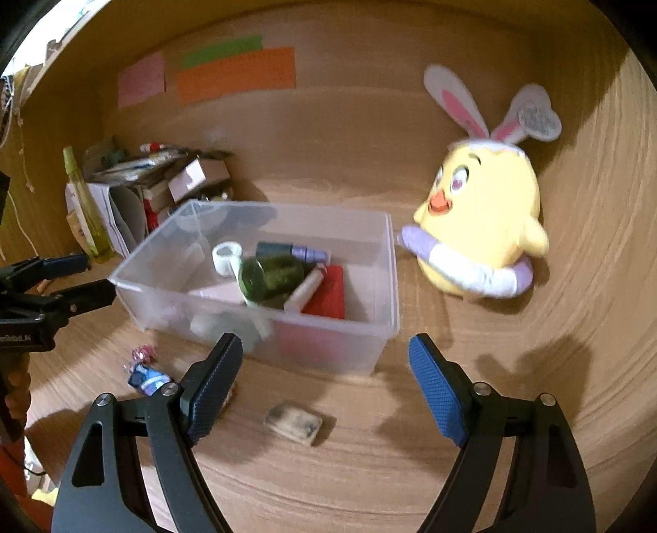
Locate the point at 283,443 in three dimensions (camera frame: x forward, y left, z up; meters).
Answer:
(0.157, 0.030, -0.128)

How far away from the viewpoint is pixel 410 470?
0.446 feet

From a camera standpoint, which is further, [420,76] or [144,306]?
[420,76]

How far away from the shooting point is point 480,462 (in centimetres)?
4.0

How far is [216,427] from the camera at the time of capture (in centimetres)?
16.2

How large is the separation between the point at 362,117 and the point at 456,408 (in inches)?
13.11

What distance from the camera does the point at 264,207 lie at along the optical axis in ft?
0.937

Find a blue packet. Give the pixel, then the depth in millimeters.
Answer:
[145, 379], 178 millimeters

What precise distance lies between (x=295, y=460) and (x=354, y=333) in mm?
106

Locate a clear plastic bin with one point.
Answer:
(385, 262)

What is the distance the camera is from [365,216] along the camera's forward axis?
275 mm

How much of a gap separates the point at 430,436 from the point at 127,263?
0.316 metres

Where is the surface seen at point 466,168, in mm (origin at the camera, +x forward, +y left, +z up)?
(201, -136, 99)

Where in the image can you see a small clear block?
[294,422]

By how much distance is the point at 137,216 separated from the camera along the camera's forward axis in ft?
1.015

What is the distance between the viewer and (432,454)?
143 millimetres

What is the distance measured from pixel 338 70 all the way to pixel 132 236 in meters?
0.382

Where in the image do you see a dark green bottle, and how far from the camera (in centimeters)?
(271, 278), 21.5 centimeters

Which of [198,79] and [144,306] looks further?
[198,79]

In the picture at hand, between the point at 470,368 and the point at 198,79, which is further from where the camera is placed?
the point at 198,79

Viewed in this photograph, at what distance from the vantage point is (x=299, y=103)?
0.947ft

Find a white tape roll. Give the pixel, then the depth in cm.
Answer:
(225, 255), 29.9 cm
